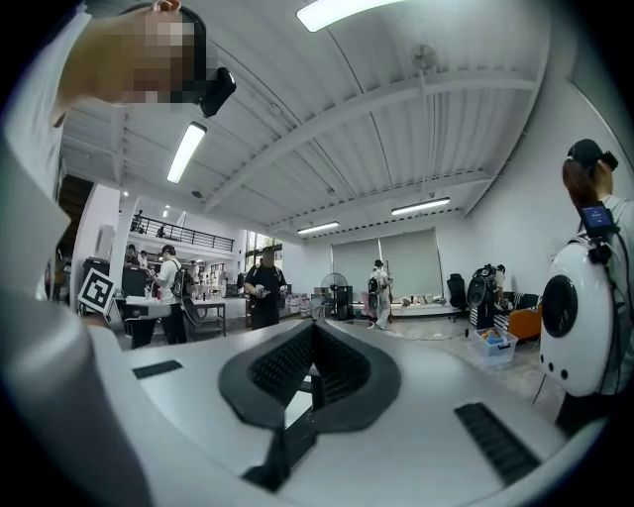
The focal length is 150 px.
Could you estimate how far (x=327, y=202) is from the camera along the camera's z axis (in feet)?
10.35

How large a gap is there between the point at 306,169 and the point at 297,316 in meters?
4.18

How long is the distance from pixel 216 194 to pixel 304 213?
2.01 metres

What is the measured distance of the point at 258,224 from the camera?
4.13 meters

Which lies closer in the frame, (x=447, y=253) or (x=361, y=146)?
(x=361, y=146)

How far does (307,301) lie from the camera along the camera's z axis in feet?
16.17

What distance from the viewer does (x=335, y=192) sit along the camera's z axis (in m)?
2.77

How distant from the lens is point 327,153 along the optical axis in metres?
1.86

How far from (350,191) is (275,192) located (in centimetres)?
143.3

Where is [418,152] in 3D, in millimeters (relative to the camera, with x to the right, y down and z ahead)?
(1481, -1375, 1687)

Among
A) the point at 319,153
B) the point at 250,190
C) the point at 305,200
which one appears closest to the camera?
the point at 319,153

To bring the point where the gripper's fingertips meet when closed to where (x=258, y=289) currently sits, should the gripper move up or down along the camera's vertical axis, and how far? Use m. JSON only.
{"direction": "down", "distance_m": 0.461}

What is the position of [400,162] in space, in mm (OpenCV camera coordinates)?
(1301, -1309, 1928)

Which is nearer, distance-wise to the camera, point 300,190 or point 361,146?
point 361,146

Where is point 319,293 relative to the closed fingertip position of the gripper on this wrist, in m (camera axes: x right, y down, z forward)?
(0.133, 1.510, 4.896)

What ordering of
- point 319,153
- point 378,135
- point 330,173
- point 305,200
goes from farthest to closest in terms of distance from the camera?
point 305,200 → point 330,173 → point 319,153 → point 378,135

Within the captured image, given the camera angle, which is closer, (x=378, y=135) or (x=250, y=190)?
(x=378, y=135)

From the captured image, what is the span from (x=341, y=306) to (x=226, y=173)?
166.32 inches

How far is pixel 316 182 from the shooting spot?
2.48m

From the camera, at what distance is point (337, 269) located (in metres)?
4.99

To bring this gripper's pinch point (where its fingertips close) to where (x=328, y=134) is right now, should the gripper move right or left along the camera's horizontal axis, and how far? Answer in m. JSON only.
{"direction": "right", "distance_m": 0.159}

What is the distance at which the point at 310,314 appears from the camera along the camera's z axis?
469.3 cm

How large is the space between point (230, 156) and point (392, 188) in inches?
110.67

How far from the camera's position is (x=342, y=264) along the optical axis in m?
4.93

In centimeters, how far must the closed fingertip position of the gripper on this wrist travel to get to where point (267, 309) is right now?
203.9

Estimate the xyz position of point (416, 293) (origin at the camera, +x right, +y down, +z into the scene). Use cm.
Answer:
(285.8, 129.1, 367.7)

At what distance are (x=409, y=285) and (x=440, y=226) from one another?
1890 mm
